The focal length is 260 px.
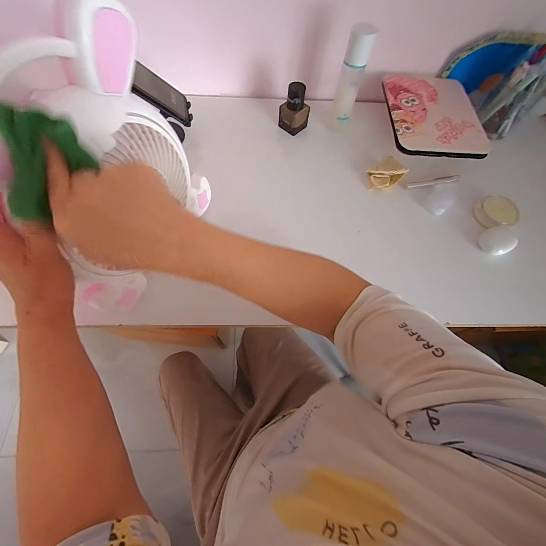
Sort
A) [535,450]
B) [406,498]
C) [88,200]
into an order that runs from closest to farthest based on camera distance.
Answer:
[535,450] < [406,498] < [88,200]

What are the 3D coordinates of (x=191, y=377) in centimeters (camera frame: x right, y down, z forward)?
(-18.3, 23.3, 58.9)

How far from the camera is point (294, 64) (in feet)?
1.824

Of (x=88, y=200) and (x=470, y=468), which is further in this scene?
(x=88, y=200)

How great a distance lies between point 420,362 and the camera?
0.207 meters

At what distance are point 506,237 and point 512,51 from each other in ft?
1.275

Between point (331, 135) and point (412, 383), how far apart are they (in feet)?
1.829

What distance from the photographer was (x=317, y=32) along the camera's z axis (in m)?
0.516

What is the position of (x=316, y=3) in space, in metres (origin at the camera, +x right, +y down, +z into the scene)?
(0.080, -0.493, 0.481)

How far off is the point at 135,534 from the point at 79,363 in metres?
0.162

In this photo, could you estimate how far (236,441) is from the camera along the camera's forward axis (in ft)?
1.654

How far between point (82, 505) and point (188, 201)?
1.203ft

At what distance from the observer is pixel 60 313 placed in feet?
0.840

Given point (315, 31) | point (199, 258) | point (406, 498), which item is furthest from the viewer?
point (315, 31)

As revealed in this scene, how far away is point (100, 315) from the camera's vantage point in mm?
348

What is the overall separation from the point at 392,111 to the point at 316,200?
10.84 inches

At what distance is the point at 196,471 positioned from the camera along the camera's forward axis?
48.8 centimetres

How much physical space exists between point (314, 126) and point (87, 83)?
1.531 feet

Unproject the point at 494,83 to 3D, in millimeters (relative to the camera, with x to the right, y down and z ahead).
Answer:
(474, -407, 564)

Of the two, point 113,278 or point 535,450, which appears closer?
point 535,450

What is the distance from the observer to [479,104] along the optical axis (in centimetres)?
61.0

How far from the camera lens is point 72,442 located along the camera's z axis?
239mm
